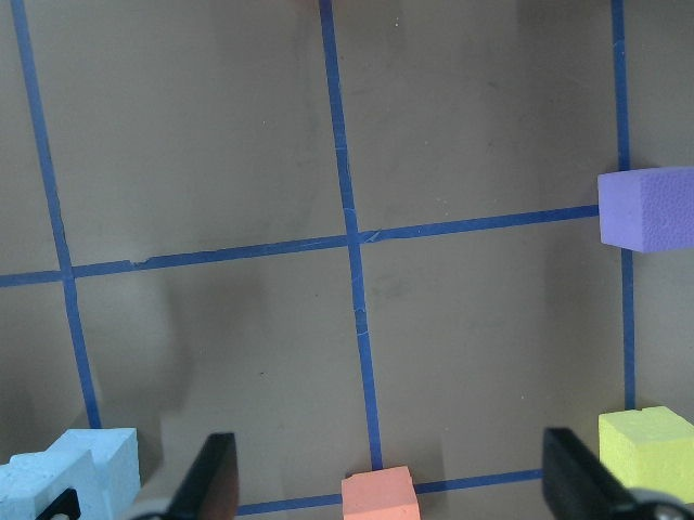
depth at the surface at (84, 29)	397 mm
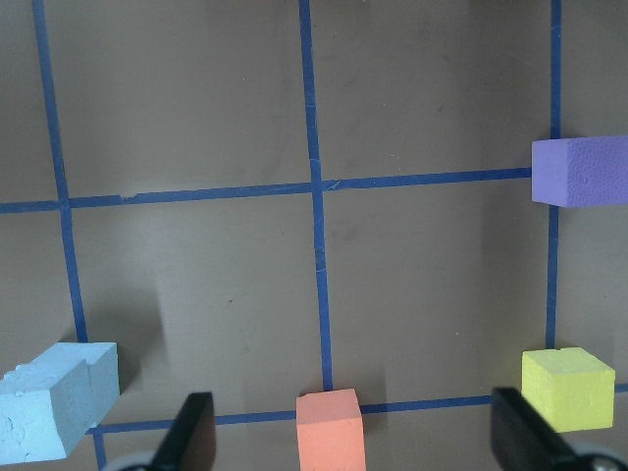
depth at the surface at (101, 219)	441 mm
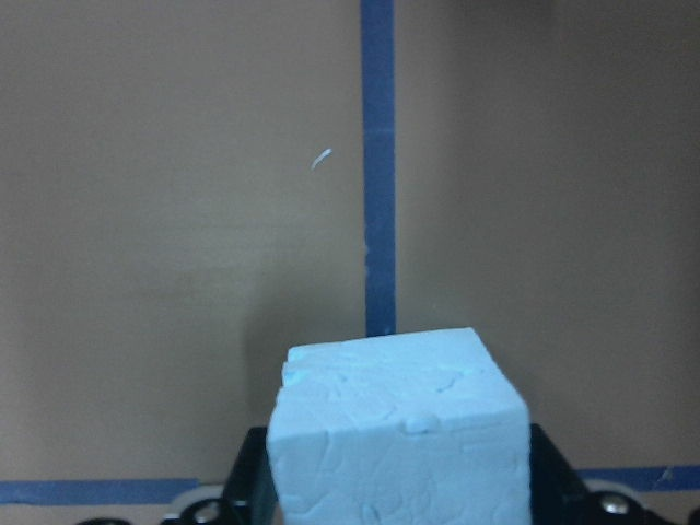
depth at the surface at (347, 70)	158 mm
